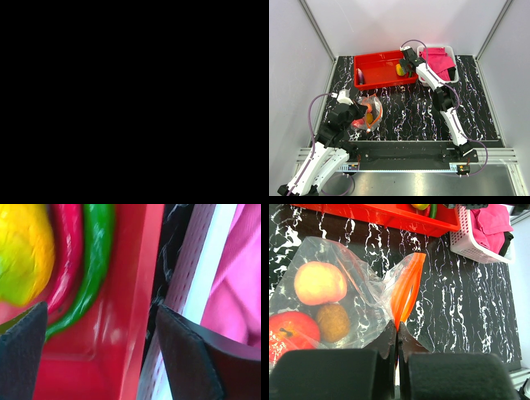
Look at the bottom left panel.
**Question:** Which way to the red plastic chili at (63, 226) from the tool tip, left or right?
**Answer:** left

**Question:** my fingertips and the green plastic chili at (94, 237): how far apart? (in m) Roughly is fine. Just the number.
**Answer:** 0.07

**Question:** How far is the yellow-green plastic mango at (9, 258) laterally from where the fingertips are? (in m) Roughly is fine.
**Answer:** 0.06 left

